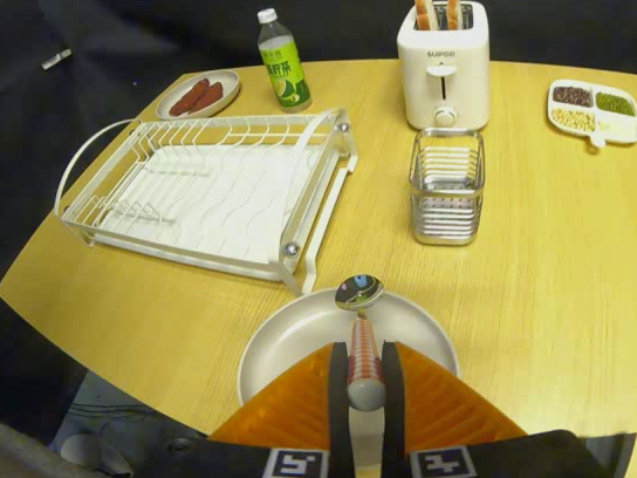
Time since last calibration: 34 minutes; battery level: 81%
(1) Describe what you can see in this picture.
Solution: Your orange-and-black gripper holds a spoon over a white plate on a wooden table, with a white dish rack, a metal wire basket, a toaster with bread in it, a green-labelled bottle and some dishes of food further back.
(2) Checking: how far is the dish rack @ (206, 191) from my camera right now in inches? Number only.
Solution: 22.1
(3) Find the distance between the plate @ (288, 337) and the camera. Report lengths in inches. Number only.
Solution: 14.0
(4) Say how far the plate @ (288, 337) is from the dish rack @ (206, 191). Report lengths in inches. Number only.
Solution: 12.2
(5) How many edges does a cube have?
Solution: 12 edges
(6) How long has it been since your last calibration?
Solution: 34 minutes
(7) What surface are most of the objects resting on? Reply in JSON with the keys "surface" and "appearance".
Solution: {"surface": "table", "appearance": "light wood"}
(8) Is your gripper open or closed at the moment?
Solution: It is closed around the handle of a spoon.
